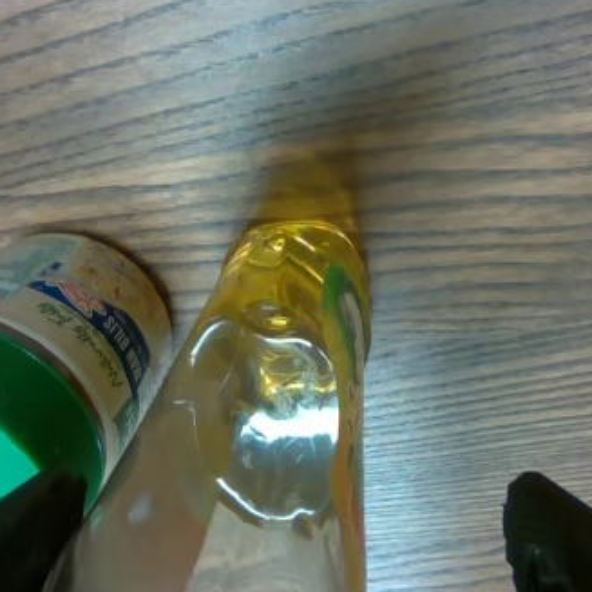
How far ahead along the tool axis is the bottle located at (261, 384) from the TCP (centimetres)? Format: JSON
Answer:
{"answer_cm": 1.7}
